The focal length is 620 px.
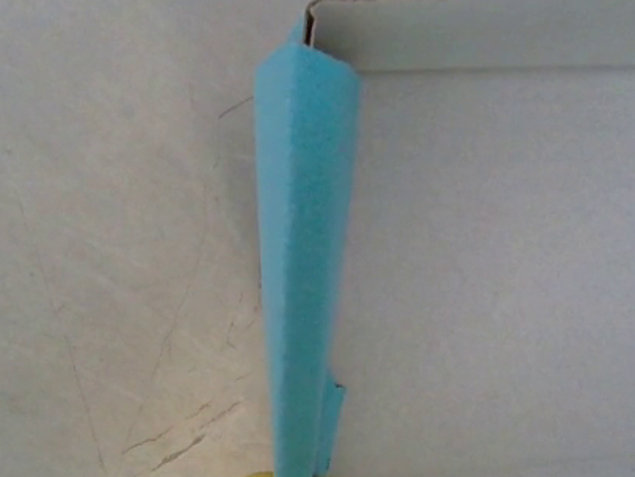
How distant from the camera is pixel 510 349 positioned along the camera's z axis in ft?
0.338

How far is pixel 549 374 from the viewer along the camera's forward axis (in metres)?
0.105

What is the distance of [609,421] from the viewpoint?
0.107 metres

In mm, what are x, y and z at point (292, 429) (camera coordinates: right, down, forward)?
(-3, 19, 61)

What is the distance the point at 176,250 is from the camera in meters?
0.094

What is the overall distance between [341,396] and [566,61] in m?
0.063

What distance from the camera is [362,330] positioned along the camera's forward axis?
0.326 ft

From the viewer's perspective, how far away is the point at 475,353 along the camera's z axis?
102 mm

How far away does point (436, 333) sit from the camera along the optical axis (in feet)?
0.332

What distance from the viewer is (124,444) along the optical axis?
9.6 cm

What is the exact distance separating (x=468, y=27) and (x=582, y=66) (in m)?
0.019

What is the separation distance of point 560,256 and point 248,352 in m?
0.053

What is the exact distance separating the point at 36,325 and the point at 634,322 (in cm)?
9.8

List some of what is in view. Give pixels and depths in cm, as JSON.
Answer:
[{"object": "white inner floor", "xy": [551, 309], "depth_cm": 10.3}, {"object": "upright teal end wall", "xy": [308, 262], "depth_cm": 5.8}]

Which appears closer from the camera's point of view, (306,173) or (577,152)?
(306,173)

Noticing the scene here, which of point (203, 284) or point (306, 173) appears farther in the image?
point (203, 284)

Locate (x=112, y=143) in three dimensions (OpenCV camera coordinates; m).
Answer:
(-0.031, -0.014, 0.091)
